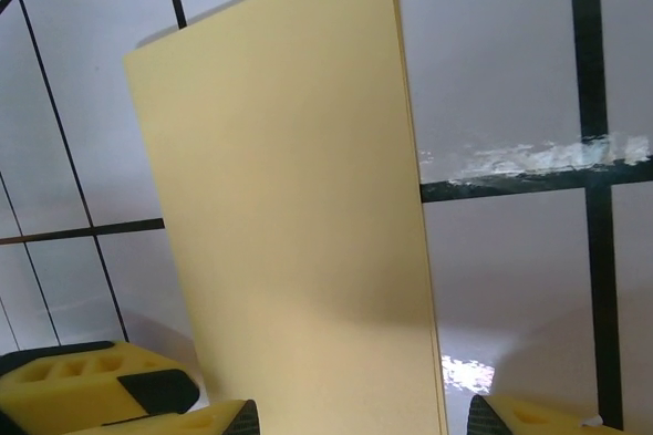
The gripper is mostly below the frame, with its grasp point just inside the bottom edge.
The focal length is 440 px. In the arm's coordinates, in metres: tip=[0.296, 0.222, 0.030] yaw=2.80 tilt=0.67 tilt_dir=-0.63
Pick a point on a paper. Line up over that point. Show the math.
Paper: at (288, 210)
Going straight down, the gripper lands at: (411, 379)
Error right in the image ~ -0.037 m
Error up in the image ~ 0.039 m
Image right, in the arm's axes = (cos(yaw), sin(yaw)) = (cos(2.80), sin(2.80)) = (-0.942, 0.335)
Image up, in the arm's axes = (-sin(yaw), cos(yaw)) = (-0.335, -0.942)
Move = error right * image right + error up * image up = -0.037 * (-0.942, 0.335) + 0.039 * (-0.335, -0.942) = (0.022, -0.049) m
New position = tip + move = (0.296, 0.222) + (0.022, -0.049) = (0.318, 0.173) m
Length of the move = sqrt(0.022**2 + (-0.049)**2) = 0.054 m
Already lined up (within 0.02 m)? 0.054 >= 0.02, so no
